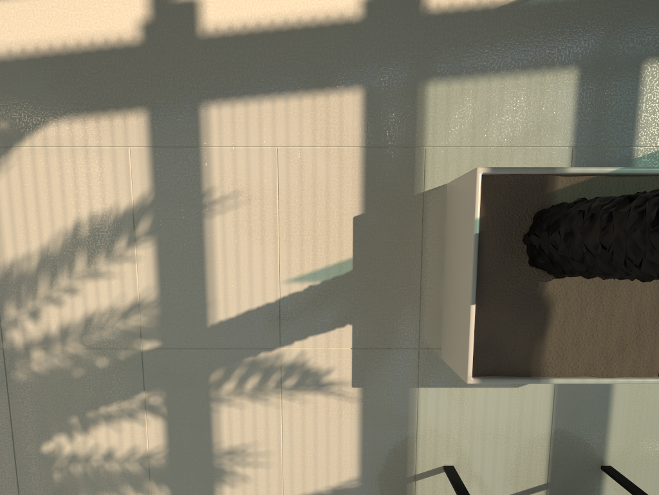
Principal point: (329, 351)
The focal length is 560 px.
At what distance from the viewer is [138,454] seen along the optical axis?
11.3 feet

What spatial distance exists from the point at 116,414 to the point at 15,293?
91cm

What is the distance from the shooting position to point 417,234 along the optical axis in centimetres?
320

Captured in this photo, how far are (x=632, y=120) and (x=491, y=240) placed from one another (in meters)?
1.29

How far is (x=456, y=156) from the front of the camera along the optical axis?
10.2 feet

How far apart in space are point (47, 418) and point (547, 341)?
9.45 feet

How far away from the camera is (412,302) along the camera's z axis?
327 cm

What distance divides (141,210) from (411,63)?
1.69 metres

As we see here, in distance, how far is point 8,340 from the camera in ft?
10.9

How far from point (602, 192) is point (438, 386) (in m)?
1.36

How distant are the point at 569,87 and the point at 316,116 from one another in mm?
1387

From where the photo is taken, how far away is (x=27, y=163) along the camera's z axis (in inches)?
123

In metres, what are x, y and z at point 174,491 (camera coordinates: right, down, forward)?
(-0.97, 0.86, 3.49)

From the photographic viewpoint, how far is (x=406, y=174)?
3142 mm

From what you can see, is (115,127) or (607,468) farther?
(607,468)

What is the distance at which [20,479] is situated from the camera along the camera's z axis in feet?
11.4

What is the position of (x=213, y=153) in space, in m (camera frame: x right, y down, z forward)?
(-0.64, -1.10, 3.12)

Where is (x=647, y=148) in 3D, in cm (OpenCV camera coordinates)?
(176, -113, 312)

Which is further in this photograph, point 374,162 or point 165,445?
point 165,445

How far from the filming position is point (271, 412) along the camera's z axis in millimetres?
3393

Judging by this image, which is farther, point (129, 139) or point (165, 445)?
point (165, 445)
